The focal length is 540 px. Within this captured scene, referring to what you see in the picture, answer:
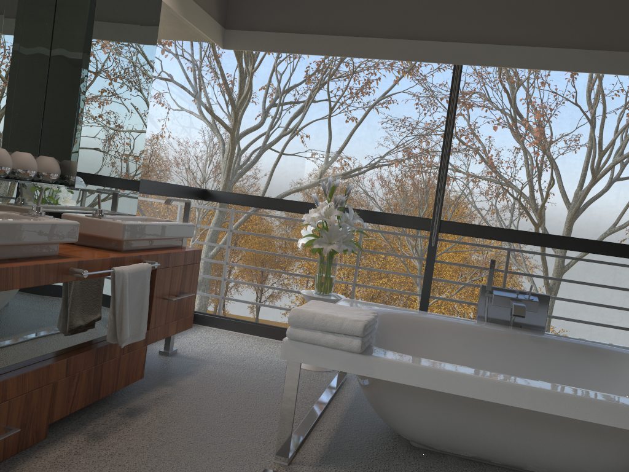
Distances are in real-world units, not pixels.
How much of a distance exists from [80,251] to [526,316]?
98.3 inches

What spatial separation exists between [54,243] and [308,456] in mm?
1365

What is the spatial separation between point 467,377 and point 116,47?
242 cm

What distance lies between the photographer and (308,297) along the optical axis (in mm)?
3555

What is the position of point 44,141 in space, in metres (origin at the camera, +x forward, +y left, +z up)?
(2.81, 1.39, 0.46)

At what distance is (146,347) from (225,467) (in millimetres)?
923

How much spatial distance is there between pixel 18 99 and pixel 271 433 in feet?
6.57

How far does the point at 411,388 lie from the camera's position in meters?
2.30

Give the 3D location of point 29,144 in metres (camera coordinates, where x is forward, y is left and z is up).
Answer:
(2.75, 1.44, 0.43)

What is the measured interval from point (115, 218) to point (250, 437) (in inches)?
54.8

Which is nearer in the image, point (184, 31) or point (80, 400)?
point (80, 400)

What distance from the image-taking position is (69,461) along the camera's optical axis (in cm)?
200

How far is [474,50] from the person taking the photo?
3.81 metres

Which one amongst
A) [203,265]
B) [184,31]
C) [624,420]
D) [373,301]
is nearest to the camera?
[624,420]

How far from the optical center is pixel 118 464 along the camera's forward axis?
2.03m

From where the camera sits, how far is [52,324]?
7.09ft

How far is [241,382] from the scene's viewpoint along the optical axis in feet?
10.2

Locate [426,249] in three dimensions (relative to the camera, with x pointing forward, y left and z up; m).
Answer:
(36.07, -7.42, -1.24)

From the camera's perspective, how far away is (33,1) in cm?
265

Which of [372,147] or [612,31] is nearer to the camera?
[612,31]

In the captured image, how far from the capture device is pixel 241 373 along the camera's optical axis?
10.8ft

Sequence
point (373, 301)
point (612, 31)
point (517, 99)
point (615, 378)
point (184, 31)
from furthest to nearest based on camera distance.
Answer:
point (373, 301), point (184, 31), point (517, 99), point (612, 31), point (615, 378)

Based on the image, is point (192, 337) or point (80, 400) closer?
point (80, 400)
